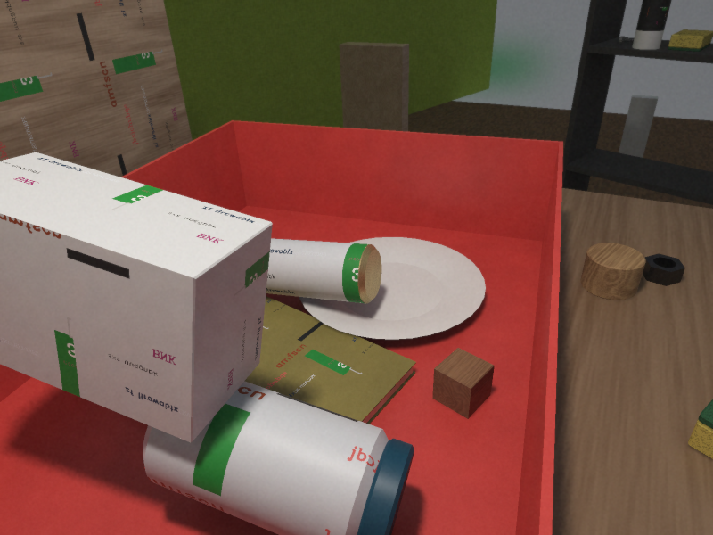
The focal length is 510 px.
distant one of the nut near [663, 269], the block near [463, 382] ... the nut
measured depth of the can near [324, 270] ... 44.4 centimeters
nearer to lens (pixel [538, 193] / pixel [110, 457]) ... pixel [110, 457]
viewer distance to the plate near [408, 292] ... 50.7 centimeters
